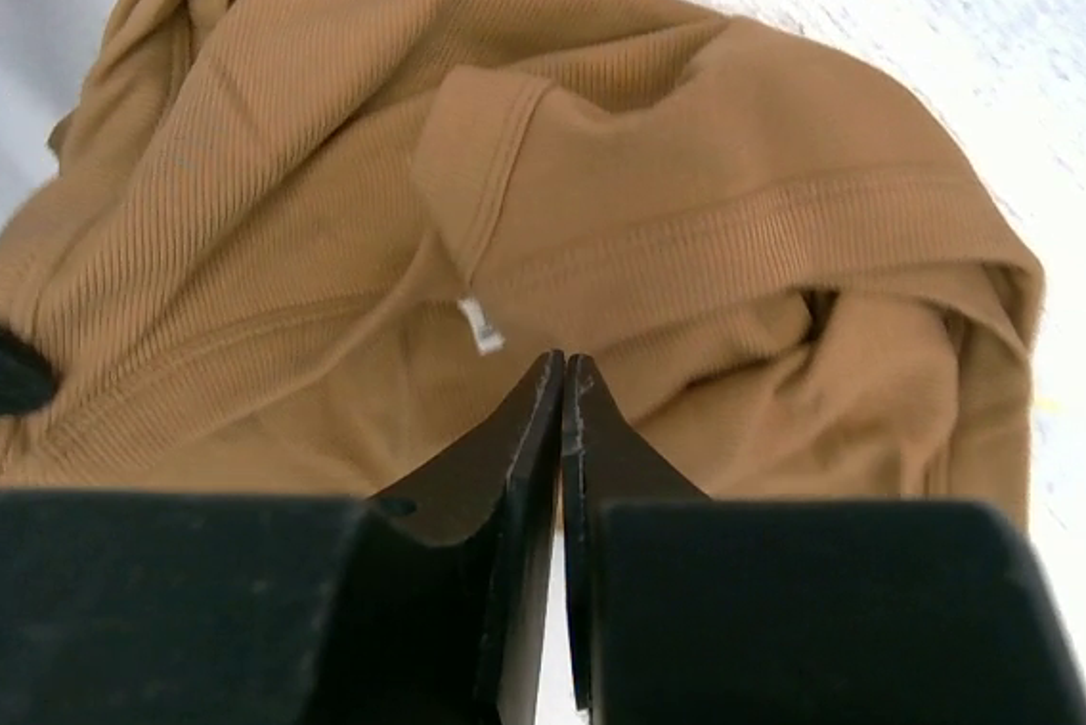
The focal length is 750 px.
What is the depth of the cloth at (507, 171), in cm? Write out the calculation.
Actual size ~ 22.9 cm
Endpoints: (56, 154), (985, 191)
Apparent size = sqrt((985 - 56)**2 + (191 - 154)**2) = 930 px
Distance = focal length * actual size / apparent size = 750 * 22.9 / 930 = 18.5 cm
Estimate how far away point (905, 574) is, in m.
0.031
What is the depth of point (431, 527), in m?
0.068
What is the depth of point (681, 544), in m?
0.032
